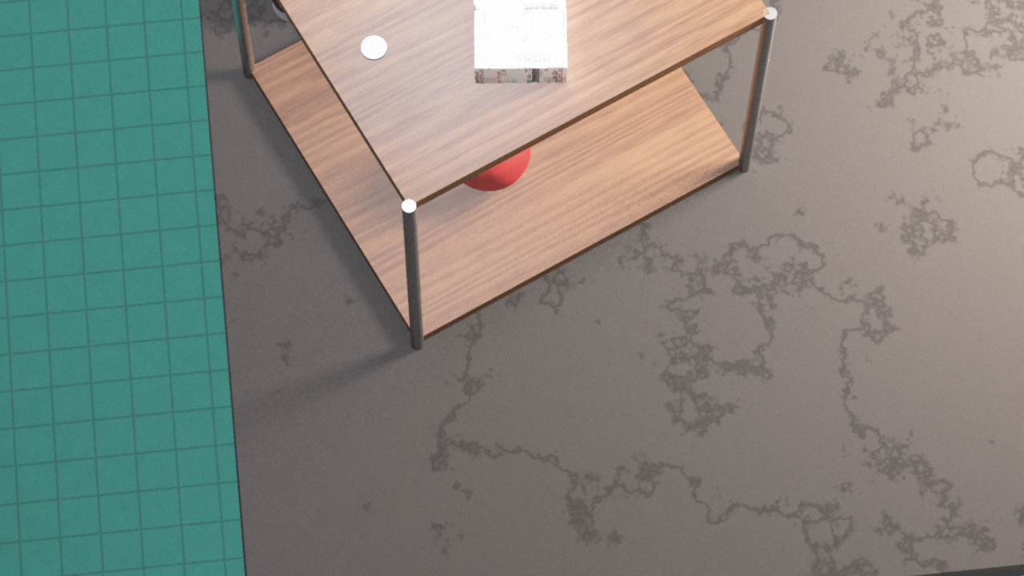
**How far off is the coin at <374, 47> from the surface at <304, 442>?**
40 centimeters

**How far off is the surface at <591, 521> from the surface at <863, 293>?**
33 centimeters

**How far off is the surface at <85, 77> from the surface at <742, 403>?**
137 centimeters

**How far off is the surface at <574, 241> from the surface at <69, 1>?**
130 centimeters

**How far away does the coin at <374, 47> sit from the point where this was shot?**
268 centimeters

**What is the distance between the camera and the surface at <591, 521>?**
285 centimeters

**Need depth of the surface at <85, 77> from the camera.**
399 centimeters

